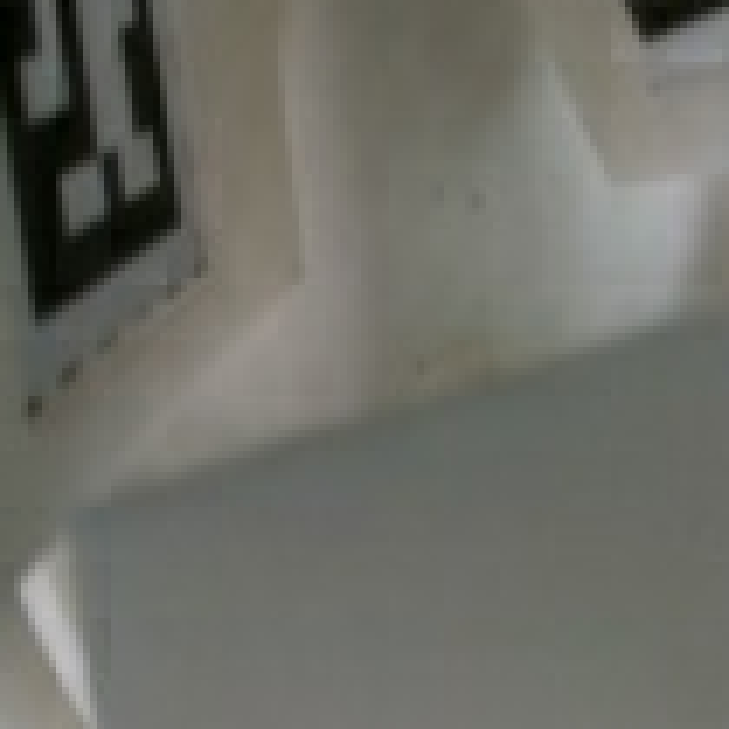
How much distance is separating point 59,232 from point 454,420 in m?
0.04

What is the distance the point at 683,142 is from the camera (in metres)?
0.09

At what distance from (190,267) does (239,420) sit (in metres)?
0.04

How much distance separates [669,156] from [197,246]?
4.3 cm

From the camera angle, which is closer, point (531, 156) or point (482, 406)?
point (482, 406)

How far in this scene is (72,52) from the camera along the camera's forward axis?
85mm

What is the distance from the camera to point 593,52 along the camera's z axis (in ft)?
0.34

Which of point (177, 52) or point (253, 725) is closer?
point (253, 725)

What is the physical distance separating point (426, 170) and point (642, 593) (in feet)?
0.27

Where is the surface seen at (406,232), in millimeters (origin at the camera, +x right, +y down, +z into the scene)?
(5, -9, 138)

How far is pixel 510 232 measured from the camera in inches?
5.40

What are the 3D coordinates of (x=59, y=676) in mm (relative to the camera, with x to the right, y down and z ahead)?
(-36, 21, 133)

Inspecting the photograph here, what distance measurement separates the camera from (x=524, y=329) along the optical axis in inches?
5.43

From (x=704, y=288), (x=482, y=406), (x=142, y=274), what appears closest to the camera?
(x=482, y=406)

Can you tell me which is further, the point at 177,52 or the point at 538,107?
the point at 538,107

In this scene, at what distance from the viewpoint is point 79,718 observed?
13.1 cm

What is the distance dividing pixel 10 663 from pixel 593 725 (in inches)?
3.59

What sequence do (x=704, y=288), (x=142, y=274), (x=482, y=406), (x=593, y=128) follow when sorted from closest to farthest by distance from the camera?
(x=482, y=406), (x=142, y=274), (x=593, y=128), (x=704, y=288)

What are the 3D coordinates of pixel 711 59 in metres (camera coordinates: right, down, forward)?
(0.026, -0.013, 0.080)

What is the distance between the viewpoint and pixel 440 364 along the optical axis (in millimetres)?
140

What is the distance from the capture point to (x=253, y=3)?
121 millimetres

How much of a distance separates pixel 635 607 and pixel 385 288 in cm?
8.4

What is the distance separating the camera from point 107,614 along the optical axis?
5.9 centimetres
